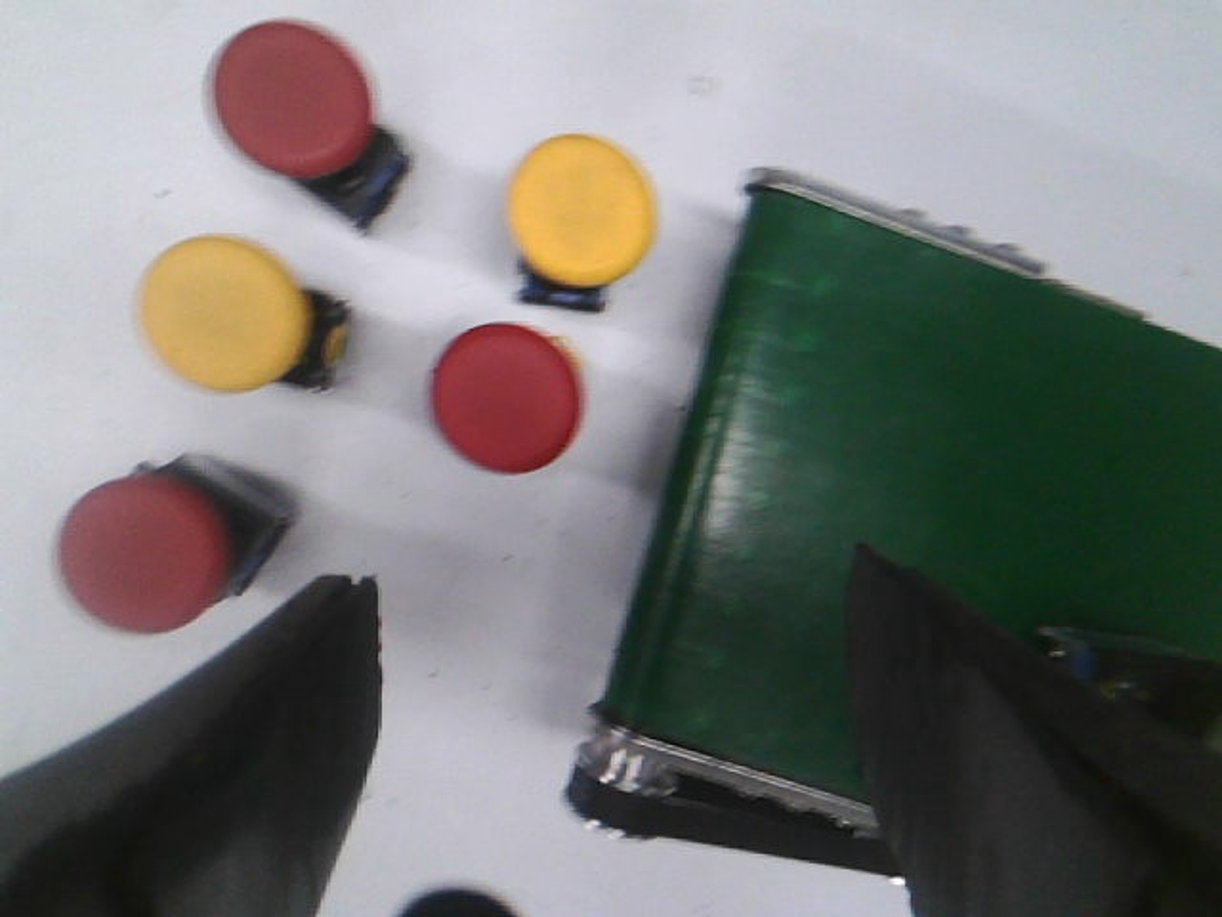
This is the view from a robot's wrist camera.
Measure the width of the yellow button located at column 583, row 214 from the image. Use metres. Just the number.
0.036
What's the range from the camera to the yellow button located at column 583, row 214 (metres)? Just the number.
0.233
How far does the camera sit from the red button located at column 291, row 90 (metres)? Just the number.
0.224
